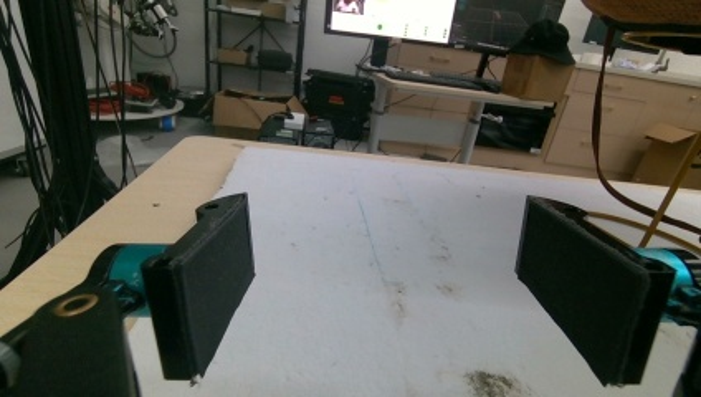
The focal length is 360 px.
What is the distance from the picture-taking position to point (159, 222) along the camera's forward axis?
12.05 inches

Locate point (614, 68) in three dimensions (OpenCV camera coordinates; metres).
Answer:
(1.936, -0.956, 2.616)

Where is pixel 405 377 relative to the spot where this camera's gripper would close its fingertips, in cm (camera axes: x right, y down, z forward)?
(1.9, 8.5, 7.0)

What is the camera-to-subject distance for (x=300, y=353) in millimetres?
189

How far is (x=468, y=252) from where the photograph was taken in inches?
12.34

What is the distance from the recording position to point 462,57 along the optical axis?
8.301 feet

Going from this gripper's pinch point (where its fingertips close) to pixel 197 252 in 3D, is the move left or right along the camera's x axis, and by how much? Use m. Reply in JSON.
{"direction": "left", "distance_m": 0.040}

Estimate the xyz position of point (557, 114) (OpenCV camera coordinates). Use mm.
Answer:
(1595, -645, 2747)

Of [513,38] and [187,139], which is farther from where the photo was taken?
[513,38]

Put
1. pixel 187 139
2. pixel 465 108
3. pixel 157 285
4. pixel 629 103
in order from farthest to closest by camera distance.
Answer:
pixel 629 103, pixel 465 108, pixel 187 139, pixel 157 285

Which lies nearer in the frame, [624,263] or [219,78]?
[624,263]

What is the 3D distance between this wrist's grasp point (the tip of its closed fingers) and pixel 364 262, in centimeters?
16.8

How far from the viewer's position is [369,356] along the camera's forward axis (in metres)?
0.194

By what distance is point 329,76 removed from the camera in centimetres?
272.0

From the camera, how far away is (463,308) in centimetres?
24.2

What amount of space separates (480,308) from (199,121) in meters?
2.969

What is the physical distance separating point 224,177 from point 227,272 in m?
0.348

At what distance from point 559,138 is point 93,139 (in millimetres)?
2979

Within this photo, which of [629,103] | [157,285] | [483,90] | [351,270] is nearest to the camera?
[157,285]

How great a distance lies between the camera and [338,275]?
10.12 inches

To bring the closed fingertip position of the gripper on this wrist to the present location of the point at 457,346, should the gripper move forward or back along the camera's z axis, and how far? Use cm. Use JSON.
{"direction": "forward", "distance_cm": 9.6}

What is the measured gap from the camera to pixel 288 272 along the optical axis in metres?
0.252

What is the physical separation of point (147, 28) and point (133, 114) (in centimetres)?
62.8

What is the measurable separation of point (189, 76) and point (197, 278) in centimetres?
341.6

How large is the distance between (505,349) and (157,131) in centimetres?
269.4

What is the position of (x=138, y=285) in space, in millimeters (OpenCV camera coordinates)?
(-43, 18, 72)

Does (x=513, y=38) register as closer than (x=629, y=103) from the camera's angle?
Yes
